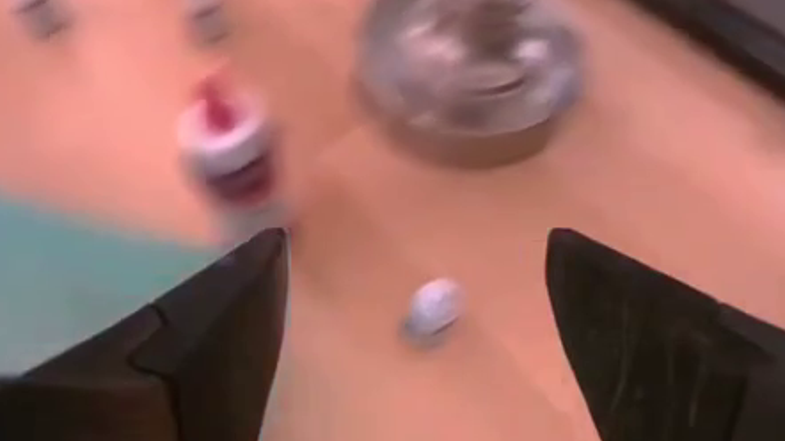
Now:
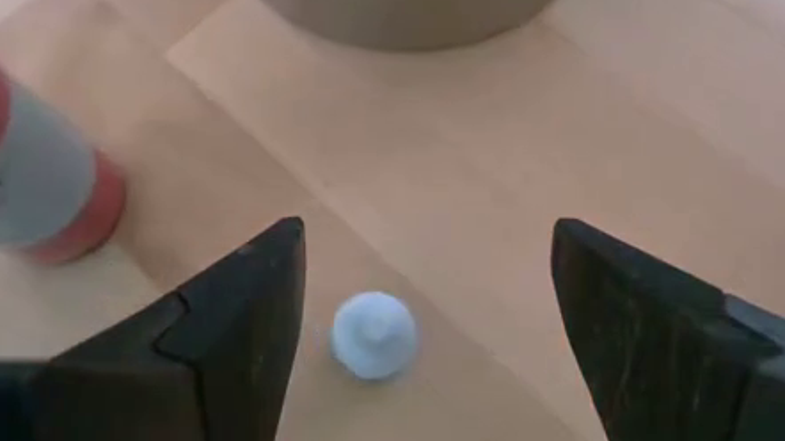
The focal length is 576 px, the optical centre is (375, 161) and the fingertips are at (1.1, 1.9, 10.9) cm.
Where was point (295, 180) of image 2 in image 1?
[384, 232]
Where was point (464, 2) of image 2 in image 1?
[491, 144]
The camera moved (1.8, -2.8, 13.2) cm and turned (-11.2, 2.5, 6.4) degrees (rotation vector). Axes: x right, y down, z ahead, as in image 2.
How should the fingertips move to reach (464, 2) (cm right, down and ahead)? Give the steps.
In image 1: (491, 144)
Lens distortion: small
Without the rotation = (491, 144) rotated by (11.2, -2.5, -6.4) degrees = (459, 18)
Shift in y = 18 − 2 = 16 px
Pixels from centre = 18 − 161 = -143 px
Depth = (focal length × move down − pixels from centre × move ahead) / shift = (576 × (-2.8) − (-143) × 13.2) / 16 = (-1612.8 − (-1887.6)) / 16 = 274.8 / 16 = 17.2 cm
Right of the camera = (x − centre x) × depth / focal length = (464 − 375) × 17.2 / 576 = 2.7 cm
Down from the camera = (y − centre y) × depth / focal length = (2 − 161) × 17.2 / 576 = -4.7 cm
From the fingertips = (right, down, depth) − fingertips = (2.7, -4.7, 17.2) − (1.1, 1.9, 10.9) = (1.6, -6.6, 6.3) cm
Would closing now pinch that exact spot? no
